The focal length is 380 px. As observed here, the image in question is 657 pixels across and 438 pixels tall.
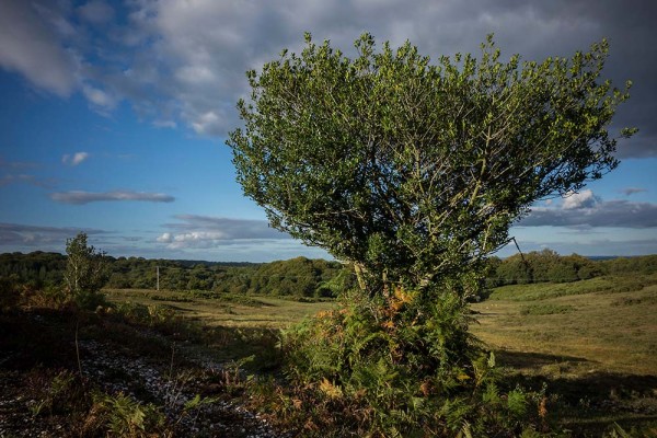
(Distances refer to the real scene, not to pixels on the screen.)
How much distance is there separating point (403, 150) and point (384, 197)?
2118mm

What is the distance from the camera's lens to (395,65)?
15.0m

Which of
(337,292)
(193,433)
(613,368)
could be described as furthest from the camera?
(613,368)

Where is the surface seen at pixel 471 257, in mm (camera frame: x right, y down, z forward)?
(5723, 1557, 15172)

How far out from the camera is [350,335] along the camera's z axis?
1020cm

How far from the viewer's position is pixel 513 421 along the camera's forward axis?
7.52 metres

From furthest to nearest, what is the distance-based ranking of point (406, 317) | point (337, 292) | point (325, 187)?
point (325, 187)
point (337, 292)
point (406, 317)

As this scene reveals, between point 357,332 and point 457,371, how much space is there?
8.59 ft

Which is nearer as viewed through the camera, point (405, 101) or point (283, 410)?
point (283, 410)

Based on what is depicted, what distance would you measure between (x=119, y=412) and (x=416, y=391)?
19.9 feet

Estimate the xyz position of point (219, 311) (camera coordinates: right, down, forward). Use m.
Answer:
(-16.32, 13.86, 56.75)

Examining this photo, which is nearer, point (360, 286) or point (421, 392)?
point (421, 392)

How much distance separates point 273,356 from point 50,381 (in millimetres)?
8570

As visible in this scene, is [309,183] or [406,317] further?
[309,183]

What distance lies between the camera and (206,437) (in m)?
7.78

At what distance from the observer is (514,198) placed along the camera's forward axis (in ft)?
50.5

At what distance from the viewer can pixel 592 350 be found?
33406mm

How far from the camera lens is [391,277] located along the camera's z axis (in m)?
15.9

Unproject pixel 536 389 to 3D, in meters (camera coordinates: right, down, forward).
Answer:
(10.78, 8.85, 19.69)

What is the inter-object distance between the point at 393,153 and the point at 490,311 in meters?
67.0

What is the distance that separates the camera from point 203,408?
9.38 meters

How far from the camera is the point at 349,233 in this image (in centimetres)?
1639

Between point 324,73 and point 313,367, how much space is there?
11.9 metres
